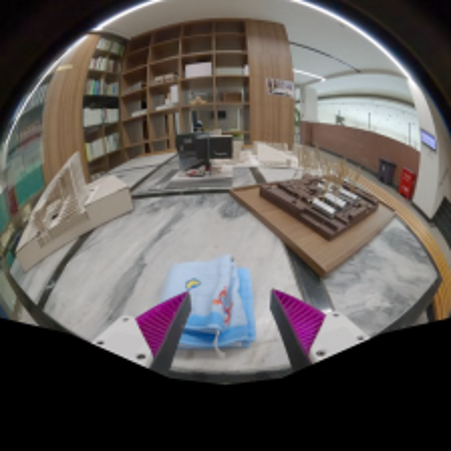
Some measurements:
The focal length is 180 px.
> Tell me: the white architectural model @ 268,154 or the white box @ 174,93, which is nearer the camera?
The white architectural model.
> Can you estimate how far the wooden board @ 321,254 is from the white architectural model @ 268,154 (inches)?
~37.3 inches.
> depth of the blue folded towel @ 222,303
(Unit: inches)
~8.2 inches.
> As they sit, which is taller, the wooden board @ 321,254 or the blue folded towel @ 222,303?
The blue folded towel.
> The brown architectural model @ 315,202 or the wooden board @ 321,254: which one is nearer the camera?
The wooden board.
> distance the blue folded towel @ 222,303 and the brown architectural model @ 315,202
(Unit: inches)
~15.2 inches.
